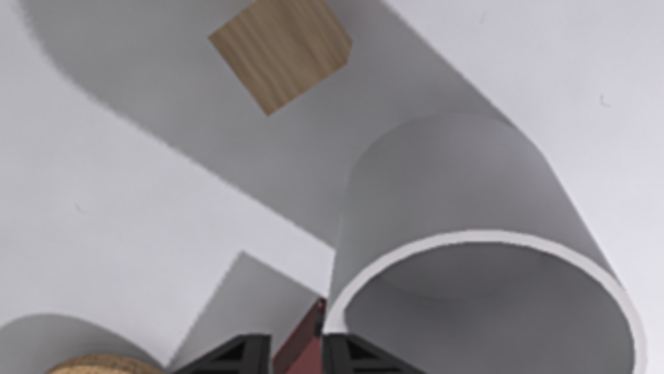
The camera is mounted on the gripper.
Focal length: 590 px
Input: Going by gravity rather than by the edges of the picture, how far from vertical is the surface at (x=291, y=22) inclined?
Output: 90 degrees.
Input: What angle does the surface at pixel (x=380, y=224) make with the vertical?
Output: 0 degrees.
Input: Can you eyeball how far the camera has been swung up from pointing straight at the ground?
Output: 27 degrees.
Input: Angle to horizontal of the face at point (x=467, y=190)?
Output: 90 degrees.
